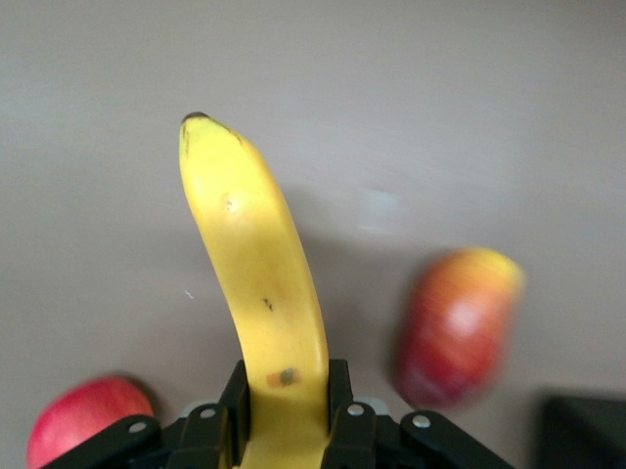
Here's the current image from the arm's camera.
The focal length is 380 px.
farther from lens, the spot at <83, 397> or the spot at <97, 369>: spot at <97, 369>
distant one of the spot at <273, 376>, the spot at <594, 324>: spot at <594, 324>
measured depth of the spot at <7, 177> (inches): 11.7
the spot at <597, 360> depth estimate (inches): 11.3
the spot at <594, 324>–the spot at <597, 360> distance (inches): 1.1
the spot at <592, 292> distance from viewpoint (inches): 11.1
